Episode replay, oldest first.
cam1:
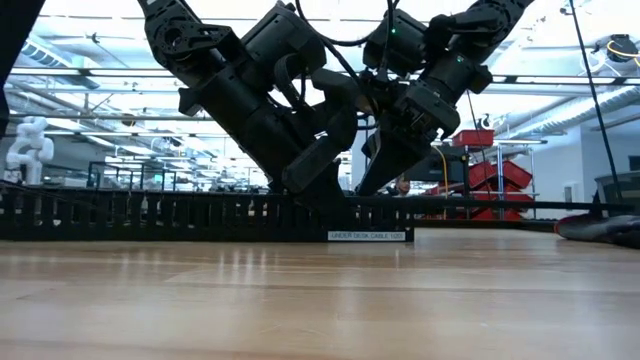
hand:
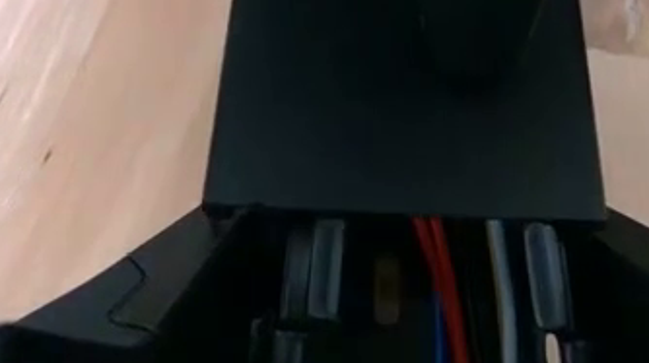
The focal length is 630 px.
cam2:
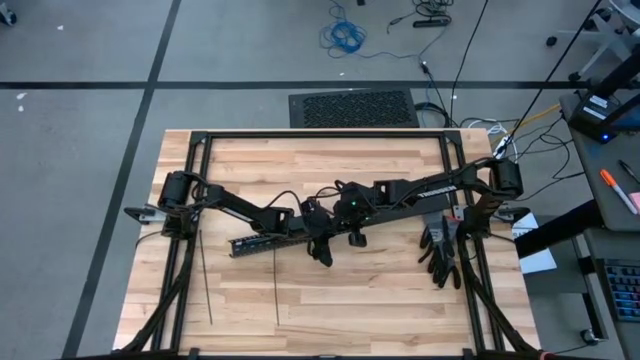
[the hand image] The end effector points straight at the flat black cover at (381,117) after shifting 0.005 meters to the left and 0.023 meters up.
